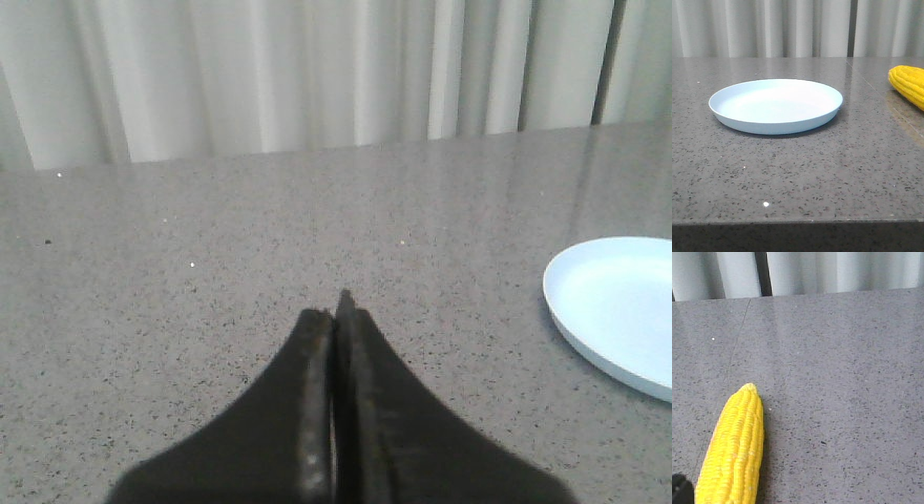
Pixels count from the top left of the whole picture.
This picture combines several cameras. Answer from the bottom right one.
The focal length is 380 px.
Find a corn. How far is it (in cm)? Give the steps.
Location: (732, 462)
Endpoints: (704, 458), (760, 466)
Apparent span = sqrt((760 - 704)^2 + (466 - 458)^2) = 57 px
Real span ≈ 4.6 cm
Depth = focal length * real span / apparent span = 380 * 4.6 / 57 = 30.7 cm
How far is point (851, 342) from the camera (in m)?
0.528
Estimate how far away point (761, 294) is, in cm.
67.9
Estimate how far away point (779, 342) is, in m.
0.541
